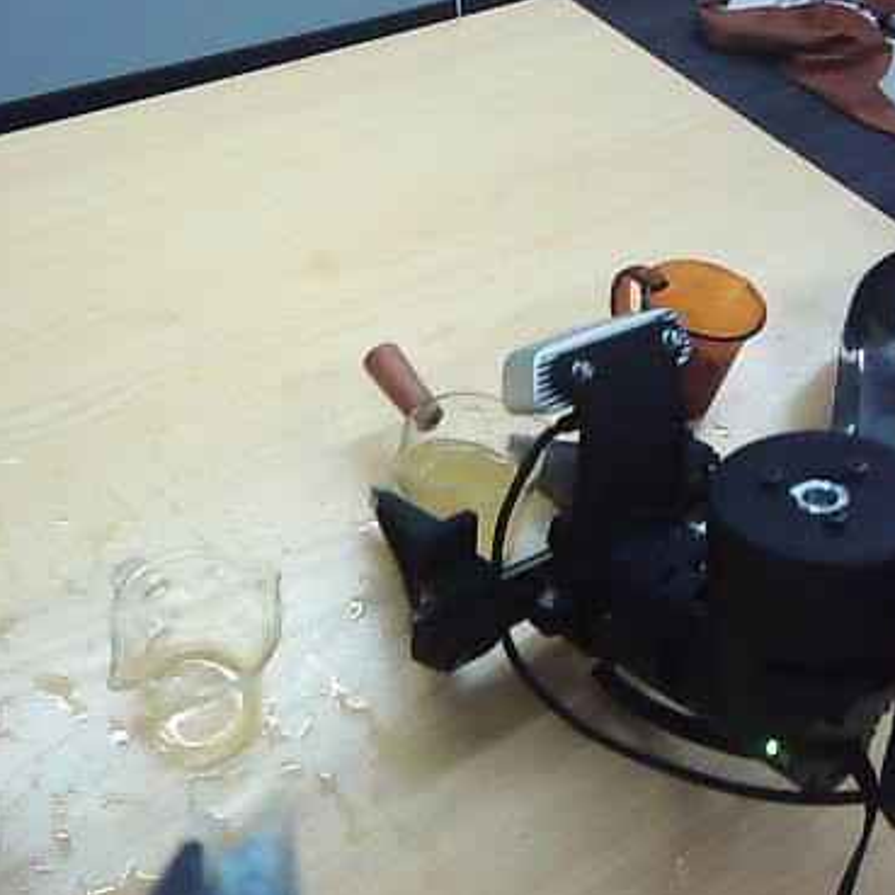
### How much is the width of the cup at column 195, row 612?
The cup at column 195, row 612: about 62mm.

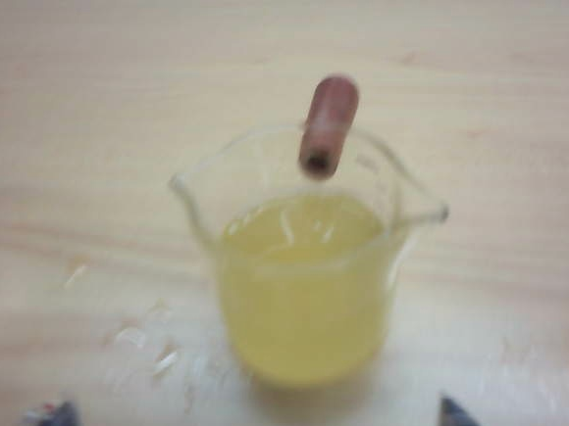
### How much is the width of the reddish-brown stub handle?
The reddish-brown stub handle: about 16mm.

